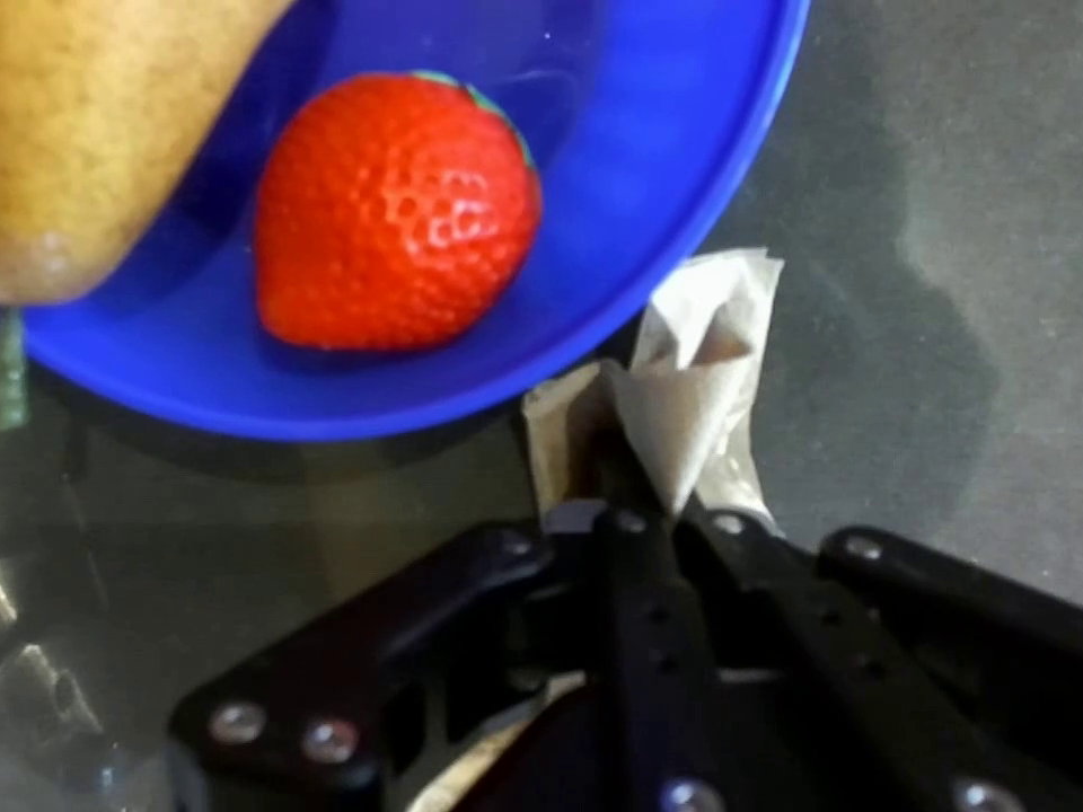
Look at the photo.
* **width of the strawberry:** 43 mm
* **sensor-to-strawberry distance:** 114 mm
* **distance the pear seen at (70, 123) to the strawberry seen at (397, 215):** 41 mm
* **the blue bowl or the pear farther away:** the blue bowl
